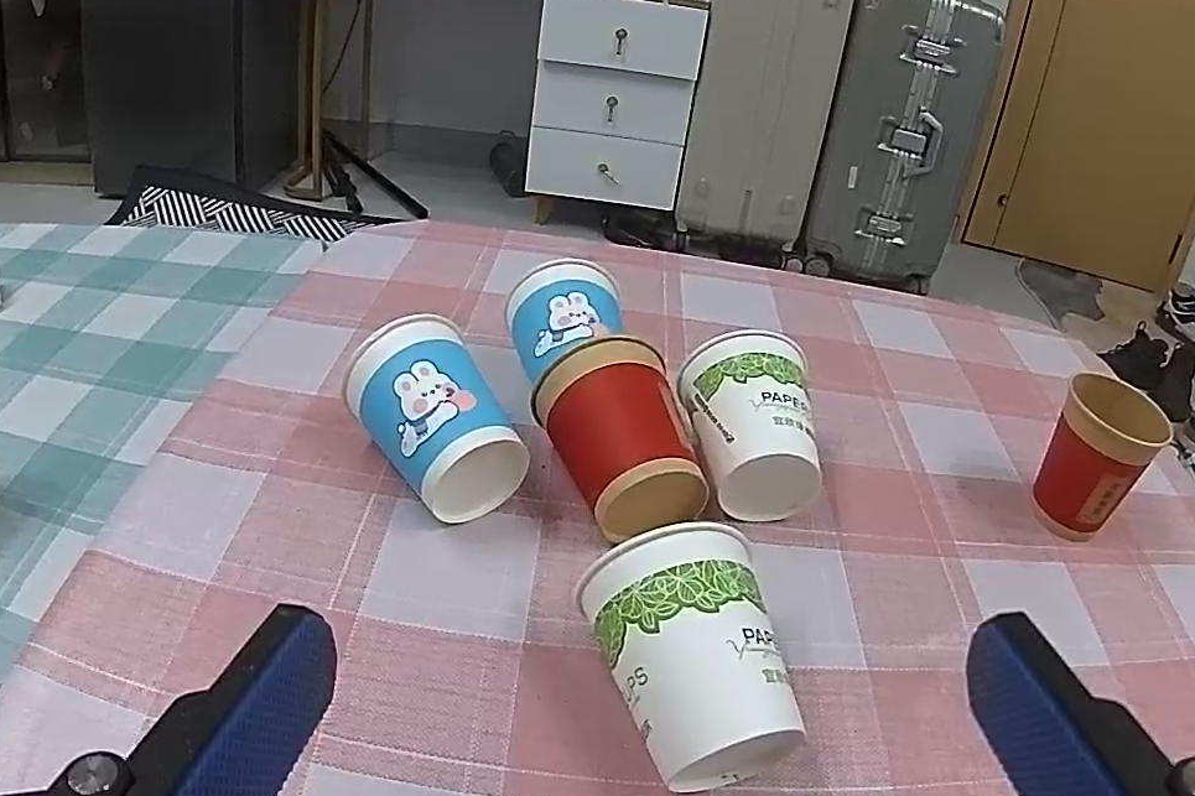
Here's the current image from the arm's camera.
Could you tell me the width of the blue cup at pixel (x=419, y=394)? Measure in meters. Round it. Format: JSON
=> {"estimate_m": 0.06}
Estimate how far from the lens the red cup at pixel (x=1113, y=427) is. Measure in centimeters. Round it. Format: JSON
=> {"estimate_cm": 45}
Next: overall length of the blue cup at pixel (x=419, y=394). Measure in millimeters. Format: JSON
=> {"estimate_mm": 115}
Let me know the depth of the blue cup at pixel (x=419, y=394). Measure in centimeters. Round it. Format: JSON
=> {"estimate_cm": 38}
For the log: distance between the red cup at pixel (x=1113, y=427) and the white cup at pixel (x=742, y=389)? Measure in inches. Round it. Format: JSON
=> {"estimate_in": 10}
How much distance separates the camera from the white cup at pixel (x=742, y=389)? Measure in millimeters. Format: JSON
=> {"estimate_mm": 433}
